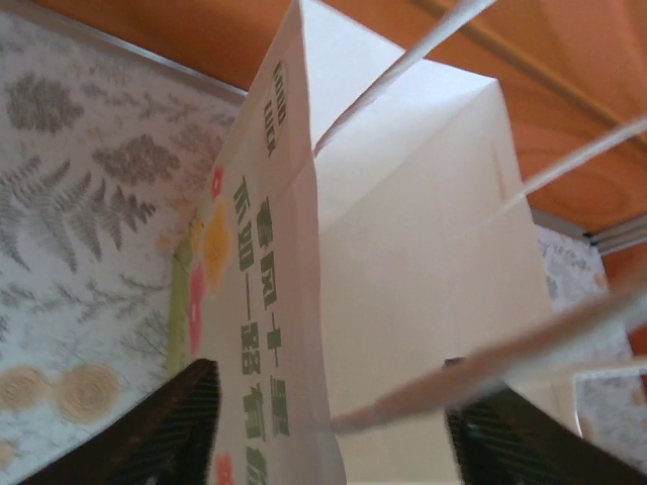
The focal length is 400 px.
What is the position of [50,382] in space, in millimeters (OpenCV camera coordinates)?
(-191, 98, 272)

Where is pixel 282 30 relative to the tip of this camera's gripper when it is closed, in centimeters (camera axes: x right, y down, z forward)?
(-1.7, -11.2, 5.1)

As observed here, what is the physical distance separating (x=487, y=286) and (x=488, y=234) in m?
0.026

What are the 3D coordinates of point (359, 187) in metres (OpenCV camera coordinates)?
(0.024, -0.036, 0.264)

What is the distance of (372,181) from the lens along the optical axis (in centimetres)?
25.8

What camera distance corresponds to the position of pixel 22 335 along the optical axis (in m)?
0.275

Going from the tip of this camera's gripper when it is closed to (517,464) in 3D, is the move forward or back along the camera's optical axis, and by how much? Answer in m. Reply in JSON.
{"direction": "back", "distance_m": 0.036}

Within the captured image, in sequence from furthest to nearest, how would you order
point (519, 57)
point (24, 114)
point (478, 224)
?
point (519, 57), point (24, 114), point (478, 224)

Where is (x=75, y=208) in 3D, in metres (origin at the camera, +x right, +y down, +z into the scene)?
(-0.206, -0.027, 0.324)

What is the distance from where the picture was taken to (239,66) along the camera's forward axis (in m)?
0.461

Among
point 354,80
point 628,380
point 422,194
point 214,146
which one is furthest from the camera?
point 628,380

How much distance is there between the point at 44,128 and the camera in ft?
1.101

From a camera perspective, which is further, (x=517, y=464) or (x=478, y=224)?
(x=478, y=224)

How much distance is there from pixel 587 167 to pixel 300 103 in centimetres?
67.0

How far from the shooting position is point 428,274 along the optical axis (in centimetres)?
22.5

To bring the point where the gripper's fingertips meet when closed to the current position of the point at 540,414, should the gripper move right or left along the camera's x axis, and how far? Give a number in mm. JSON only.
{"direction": "right", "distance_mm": 33}

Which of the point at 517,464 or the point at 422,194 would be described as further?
the point at 422,194

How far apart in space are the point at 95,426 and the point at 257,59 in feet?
1.291

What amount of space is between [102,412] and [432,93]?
0.302 metres

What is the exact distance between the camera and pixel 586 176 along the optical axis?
65.1cm

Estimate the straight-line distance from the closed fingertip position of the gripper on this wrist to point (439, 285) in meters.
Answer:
0.138

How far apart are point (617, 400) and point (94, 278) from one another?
0.737 meters

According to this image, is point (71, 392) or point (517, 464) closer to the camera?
point (517, 464)

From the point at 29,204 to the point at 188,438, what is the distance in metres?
0.317

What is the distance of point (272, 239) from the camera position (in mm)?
138

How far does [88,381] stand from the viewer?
284 mm

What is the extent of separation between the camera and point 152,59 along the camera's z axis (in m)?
0.431
